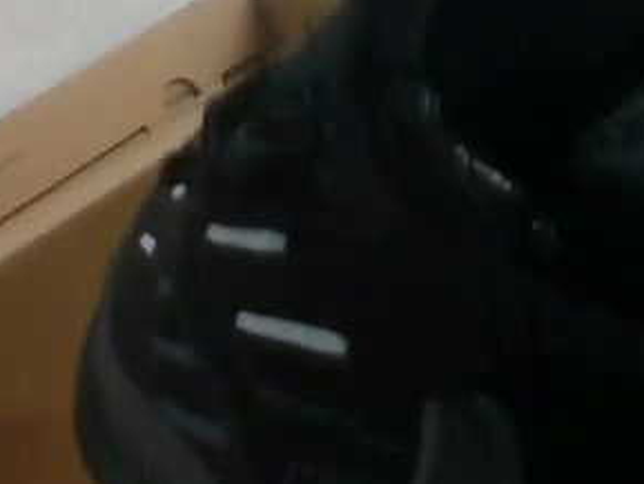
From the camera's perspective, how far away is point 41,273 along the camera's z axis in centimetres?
41.8

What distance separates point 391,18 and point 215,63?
0.487 meters

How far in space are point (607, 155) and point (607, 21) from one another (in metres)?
0.022

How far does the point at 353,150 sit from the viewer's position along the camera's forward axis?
166mm

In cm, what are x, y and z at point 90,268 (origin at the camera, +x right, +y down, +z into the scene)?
(-7.3, 0.8, 42.9)

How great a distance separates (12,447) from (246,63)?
27.3cm

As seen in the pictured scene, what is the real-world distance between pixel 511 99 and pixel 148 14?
20.56 inches

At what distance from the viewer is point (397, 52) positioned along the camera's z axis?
0.550 ft

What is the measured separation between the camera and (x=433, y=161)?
0.162m

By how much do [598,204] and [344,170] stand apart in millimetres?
36

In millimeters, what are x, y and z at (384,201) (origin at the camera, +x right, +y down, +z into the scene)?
(8, -5, 163)

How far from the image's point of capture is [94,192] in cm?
43.1

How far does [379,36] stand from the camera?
0.549ft

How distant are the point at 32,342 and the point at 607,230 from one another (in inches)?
10.98

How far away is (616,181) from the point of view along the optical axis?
0.179 m

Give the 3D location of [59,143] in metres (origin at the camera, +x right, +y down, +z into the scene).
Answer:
(-0.118, -0.044, 0.609)

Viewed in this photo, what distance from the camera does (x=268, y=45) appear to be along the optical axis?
2.159 feet

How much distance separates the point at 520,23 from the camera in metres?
0.166
